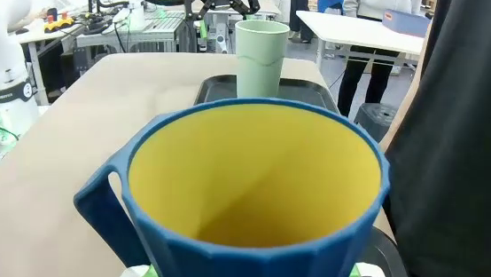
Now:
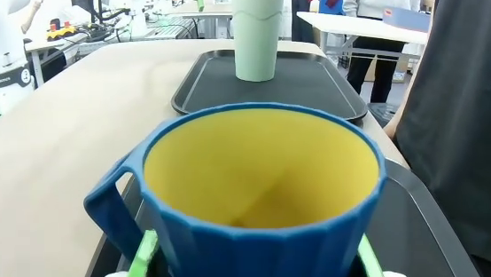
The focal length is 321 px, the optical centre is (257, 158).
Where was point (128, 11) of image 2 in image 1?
[127, 3]
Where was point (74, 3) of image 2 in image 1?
out of view
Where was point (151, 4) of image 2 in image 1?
out of view
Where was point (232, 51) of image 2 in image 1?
[234, 78]
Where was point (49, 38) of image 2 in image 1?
[46, 30]
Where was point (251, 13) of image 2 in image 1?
[255, 59]
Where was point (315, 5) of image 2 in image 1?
out of view
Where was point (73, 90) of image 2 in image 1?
[79, 121]
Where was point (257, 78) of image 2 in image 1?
hidden
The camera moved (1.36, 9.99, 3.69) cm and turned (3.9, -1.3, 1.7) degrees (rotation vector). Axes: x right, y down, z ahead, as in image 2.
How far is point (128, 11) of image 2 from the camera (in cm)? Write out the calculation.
Match in image 1: (127, 3)
Lens distortion: too large to triangulate
Depth ≈ 157.7 cm
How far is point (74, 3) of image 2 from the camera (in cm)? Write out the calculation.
Match in image 1: out of view, so can't triangulate
Depth ≈ 345.3 cm
